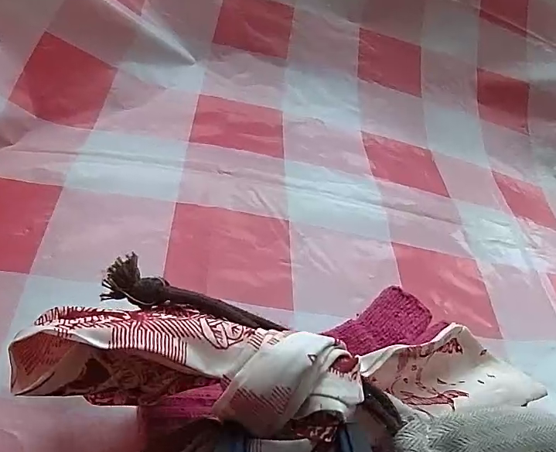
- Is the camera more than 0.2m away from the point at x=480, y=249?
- yes
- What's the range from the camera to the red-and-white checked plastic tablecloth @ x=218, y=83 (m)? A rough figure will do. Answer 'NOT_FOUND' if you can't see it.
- 0.31m
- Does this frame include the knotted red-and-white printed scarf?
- yes
